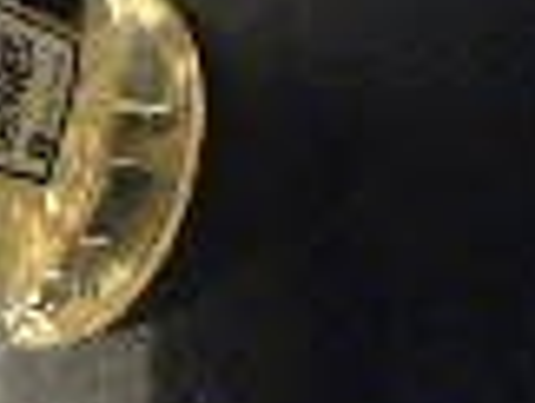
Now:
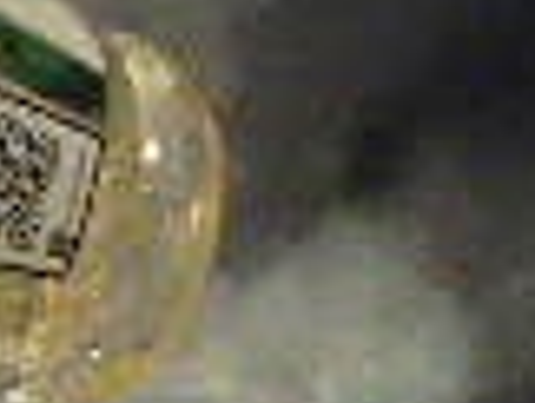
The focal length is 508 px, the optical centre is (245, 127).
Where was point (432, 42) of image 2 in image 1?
out of view
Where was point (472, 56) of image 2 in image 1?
out of view
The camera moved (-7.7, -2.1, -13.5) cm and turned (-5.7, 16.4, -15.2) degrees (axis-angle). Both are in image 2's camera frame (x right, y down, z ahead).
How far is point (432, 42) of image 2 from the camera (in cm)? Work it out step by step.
Same point in image 1: out of view, so can't triangulate
Estimated depth ~ 22.7 cm
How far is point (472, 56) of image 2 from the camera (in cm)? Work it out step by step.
Same point in image 1: out of view, so can't triangulate
Estimated depth ~ 22.0 cm
